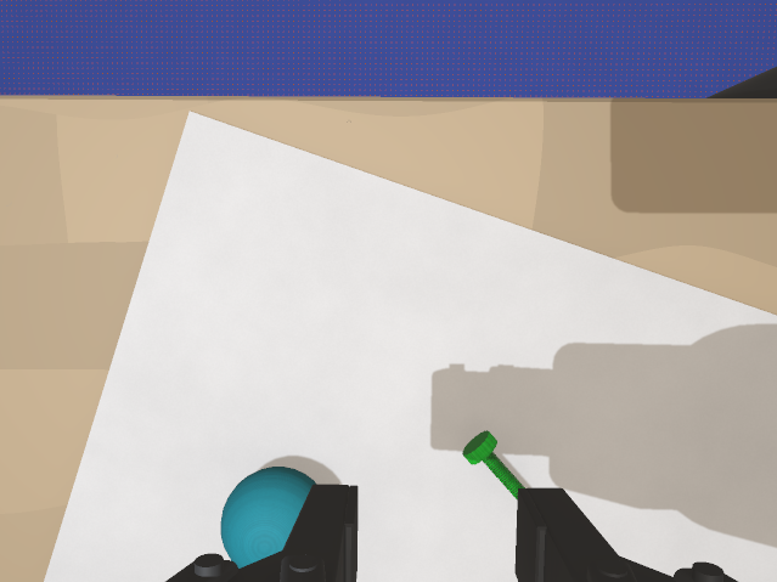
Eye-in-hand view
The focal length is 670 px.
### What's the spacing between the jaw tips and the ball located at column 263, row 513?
Roughly 4.6 in.

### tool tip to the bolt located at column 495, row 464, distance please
The bolt located at column 495, row 464 is 5.1 in away.

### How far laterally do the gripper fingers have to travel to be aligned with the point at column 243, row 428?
That's 2.8 in to the left.

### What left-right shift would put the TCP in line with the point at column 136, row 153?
Roughly 4.5 in to the left for the point at column 136, row 153.

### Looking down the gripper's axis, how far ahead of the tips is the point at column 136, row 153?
About 5.5 in, forward only.

